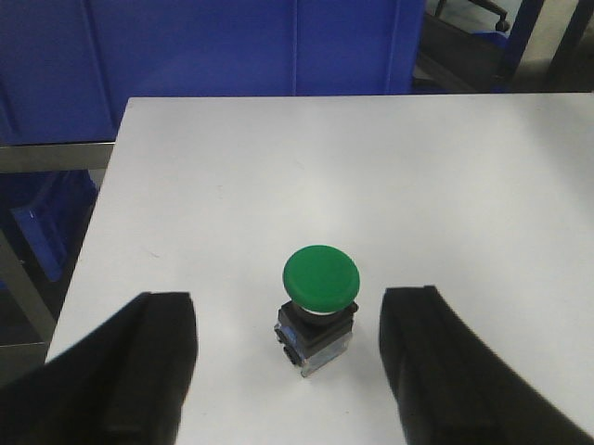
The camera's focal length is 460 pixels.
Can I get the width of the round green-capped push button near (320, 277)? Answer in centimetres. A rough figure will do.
4 centimetres
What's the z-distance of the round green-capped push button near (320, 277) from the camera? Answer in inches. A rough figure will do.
9 inches
